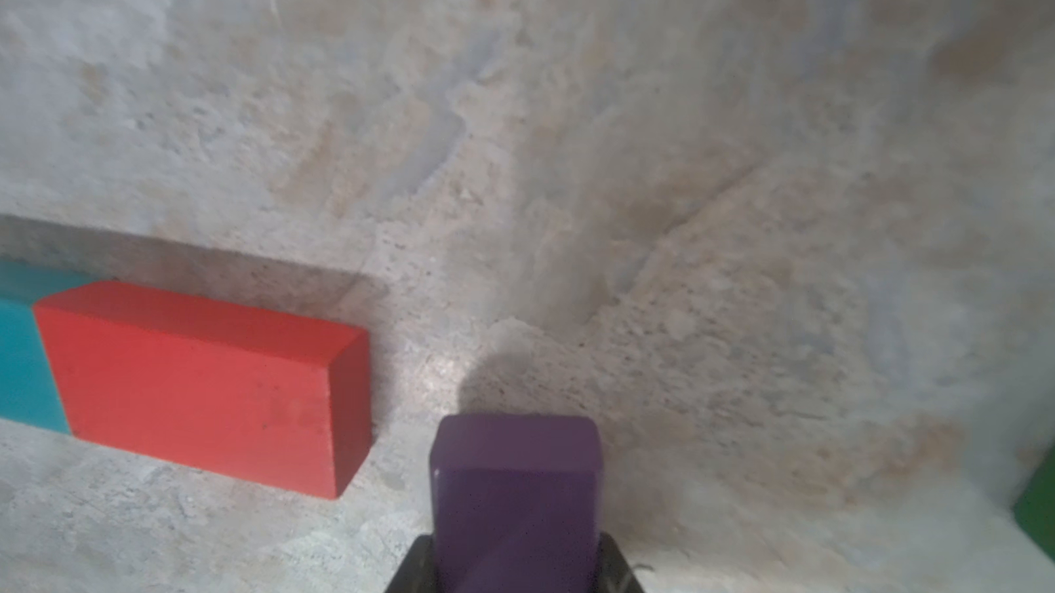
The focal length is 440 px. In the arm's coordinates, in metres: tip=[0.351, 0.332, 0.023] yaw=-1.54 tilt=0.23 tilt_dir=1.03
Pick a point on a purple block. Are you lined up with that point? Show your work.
Purple block: at (514, 467)
Spot straight below the gripper: (515, 548)
Gap right in the picture: about 0.002 m
Gap up in the picture: about 0.028 m
Picture right, in the arm's axes = (cos(yaw), sin(yaw)) = (cos(-1.54), sin(-1.54)) = (0.031, -1.000)
Picture up, in the arm's axes = (-sin(yaw), cos(yaw)) = (1.000, 0.031)
Move = gap right * picture right + gap up * picture up = 0.002 * (0.031, -1.000) + 0.028 * (1.000, 0.031) = (0.028, -0.001) m
Target = tip + move = (0.351, 0.332) + (0.028, -0.001) = (0.379, 0.331) m
Distance to move = sqrt(0.028^2 + (-0.001)^2) = 0.028 m
Lined up (within 0.02 m)? 0.028 >= 0.02, so no
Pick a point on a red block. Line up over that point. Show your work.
Red block: at (225, 388)
Spot straight below the gripper: (515, 548)
Gap right in the picture: about -0.052 m
Gap up in the picture: about 0.038 m
Picture right, in the arm's axes = (cos(yaw), sin(yaw)) = (cos(-1.54), sin(-1.54)) = (0.031, -1.000)
Picture up, in the arm's axes = (-sin(yaw), cos(yaw)) = (1.000, 0.031)
Move = gap right * picture right + gap up * picture up = -0.052 * (0.031, -1.000) + 0.038 * (1.000, 0.031) = (0.036, 0.053) m
Target = tip + move = (0.351, 0.332) + (0.036, 0.053) = (0.387, 0.385) m
Distance to move = sqrt(0.036^2 + 0.053^2) = 0.064 m
Already lined up (within 0.02 m)? 0.064 >= 0.02, so no
